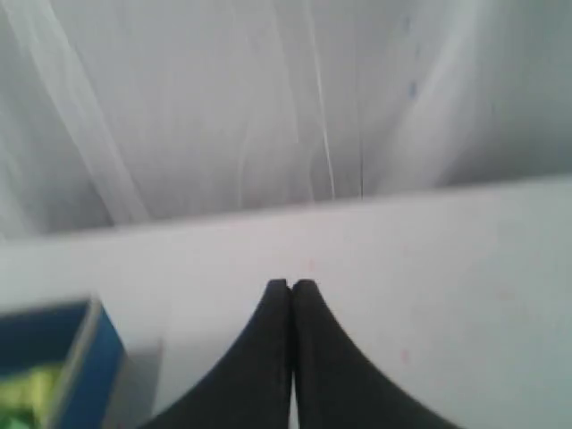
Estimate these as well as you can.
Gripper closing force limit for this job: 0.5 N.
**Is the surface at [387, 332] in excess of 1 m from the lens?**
No

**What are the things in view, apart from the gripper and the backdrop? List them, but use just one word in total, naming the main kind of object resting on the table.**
Container

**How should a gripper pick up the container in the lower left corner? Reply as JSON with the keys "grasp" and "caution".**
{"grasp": "pinch the rim of one side wall", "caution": "keep it level so the contents don't spill"}

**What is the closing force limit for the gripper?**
The gripper's closing force limit is 0.5 N.

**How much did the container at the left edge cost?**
Can't tell from the photo.

